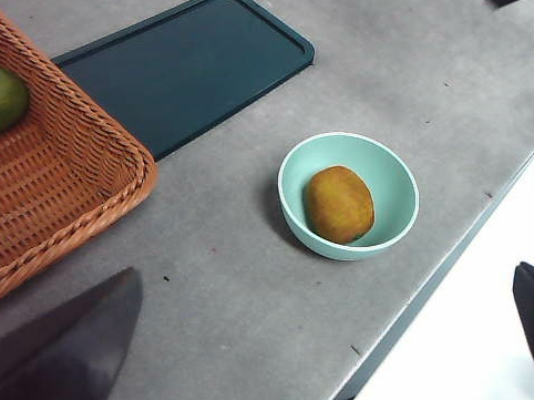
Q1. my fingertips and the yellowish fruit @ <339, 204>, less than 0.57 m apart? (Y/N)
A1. Y

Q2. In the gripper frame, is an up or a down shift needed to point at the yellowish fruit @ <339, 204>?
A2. down

